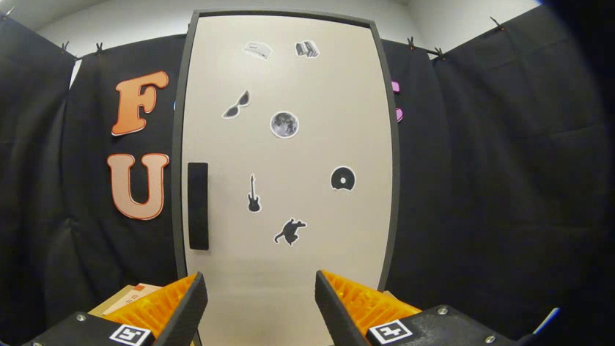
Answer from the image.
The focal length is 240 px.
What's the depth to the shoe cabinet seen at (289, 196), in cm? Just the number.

36.2

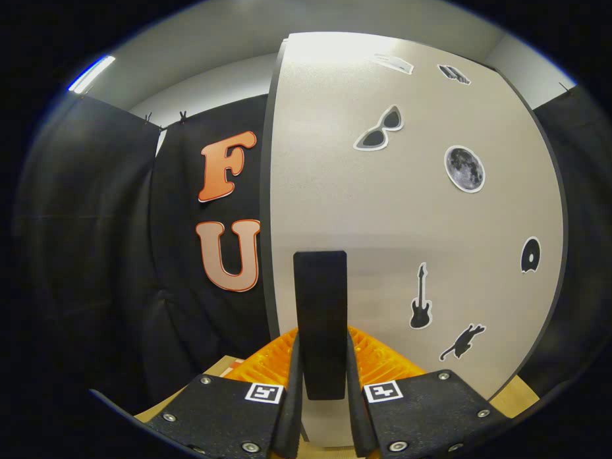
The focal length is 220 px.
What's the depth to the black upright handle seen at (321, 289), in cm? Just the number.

11.8

